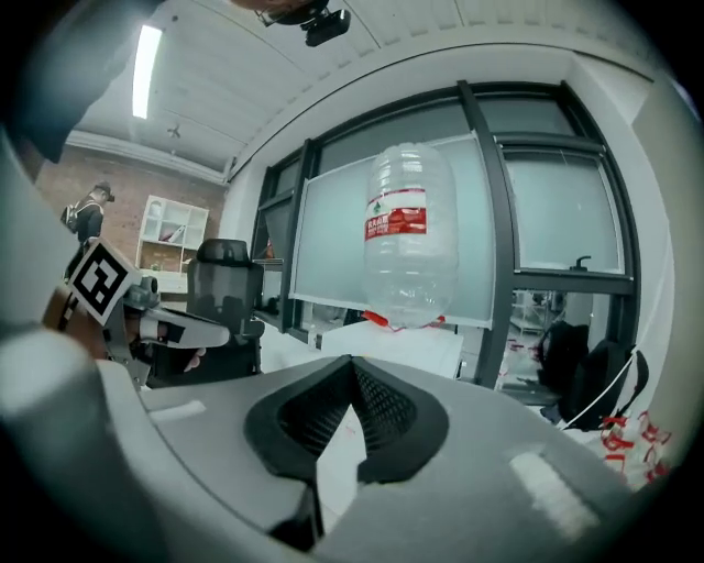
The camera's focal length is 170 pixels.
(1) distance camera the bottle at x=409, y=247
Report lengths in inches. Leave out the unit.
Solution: 12.3
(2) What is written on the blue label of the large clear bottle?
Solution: The label on the large clear bottle is red and white, not blue.
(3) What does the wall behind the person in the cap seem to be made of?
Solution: Brick
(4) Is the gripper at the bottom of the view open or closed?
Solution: It looks closed
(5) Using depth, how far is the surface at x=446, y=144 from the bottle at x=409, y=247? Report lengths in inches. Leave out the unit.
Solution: 44.2
